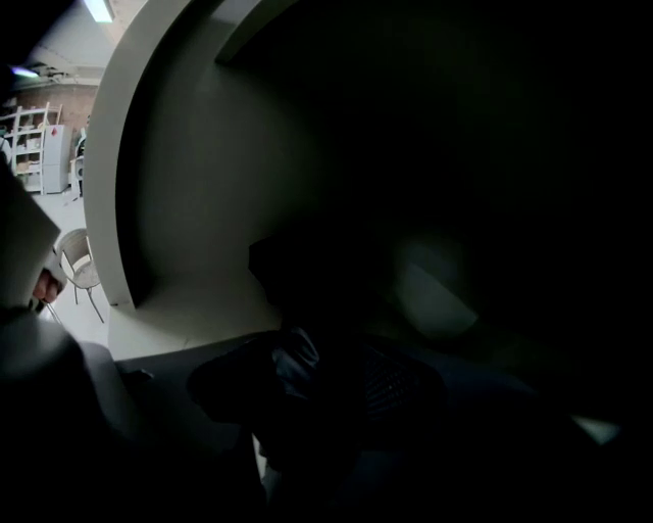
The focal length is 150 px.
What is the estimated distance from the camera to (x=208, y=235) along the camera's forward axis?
0.101 metres

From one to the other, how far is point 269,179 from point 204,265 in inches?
3.41

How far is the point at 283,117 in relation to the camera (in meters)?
0.085

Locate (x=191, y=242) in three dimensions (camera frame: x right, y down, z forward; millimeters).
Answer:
(-101, -13, 96)

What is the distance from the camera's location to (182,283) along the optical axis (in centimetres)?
10.2

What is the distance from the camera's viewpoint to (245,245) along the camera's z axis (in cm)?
12.2

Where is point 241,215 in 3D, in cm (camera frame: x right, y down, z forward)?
(-6.3, -3.4, 10.8)

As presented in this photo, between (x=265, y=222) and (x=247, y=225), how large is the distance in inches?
0.60

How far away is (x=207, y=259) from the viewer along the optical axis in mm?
108

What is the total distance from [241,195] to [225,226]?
26 millimetres

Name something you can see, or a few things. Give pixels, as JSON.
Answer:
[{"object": "umbrella", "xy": [293, 274]}]

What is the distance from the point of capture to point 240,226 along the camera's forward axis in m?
0.111

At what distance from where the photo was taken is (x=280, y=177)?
10.9cm

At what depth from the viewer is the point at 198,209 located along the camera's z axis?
0.089 m
